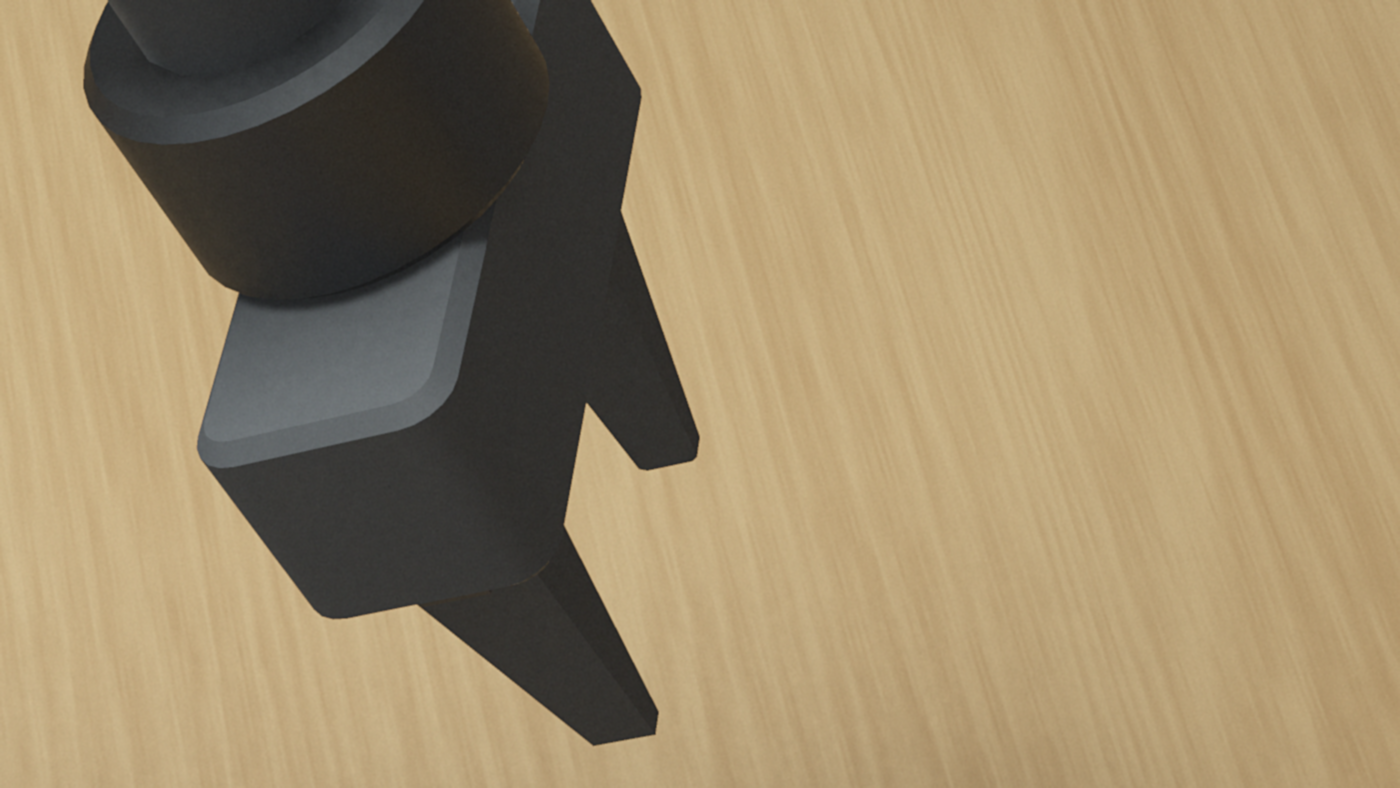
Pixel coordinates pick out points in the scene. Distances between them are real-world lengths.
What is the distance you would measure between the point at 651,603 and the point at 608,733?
11.63 inches

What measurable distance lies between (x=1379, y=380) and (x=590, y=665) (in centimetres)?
40.5

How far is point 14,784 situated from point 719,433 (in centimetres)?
20.8

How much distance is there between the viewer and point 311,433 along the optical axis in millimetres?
536

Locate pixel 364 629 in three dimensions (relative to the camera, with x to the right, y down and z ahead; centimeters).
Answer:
(-8.8, 6.2, 91.4)

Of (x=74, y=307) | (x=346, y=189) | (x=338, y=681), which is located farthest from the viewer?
(x=74, y=307)

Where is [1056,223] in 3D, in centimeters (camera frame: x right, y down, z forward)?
(10.0, -4.8, 97.5)

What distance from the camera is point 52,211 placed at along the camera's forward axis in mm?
987

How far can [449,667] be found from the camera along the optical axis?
907 millimetres

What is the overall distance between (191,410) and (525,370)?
0.409m

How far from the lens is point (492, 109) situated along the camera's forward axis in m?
0.547

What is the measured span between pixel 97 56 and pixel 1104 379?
44.8cm

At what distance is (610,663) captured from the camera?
602 millimetres

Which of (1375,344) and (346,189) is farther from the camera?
(1375,344)

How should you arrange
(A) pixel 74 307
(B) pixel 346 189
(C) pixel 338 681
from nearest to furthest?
1. (B) pixel 346 189
2. (C) pixel 338 681
3. (A) pixel 74 307

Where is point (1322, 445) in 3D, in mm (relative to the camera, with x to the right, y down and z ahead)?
(167, 14, 935)

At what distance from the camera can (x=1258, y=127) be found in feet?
3.250

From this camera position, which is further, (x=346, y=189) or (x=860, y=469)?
(x=860, y=469)

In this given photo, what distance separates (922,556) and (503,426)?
1.272ft

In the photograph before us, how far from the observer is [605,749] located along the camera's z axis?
2.931 ft

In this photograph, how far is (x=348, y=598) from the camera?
1.841 feet

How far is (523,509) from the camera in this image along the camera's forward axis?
0.548m

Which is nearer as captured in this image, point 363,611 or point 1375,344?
point 363,611
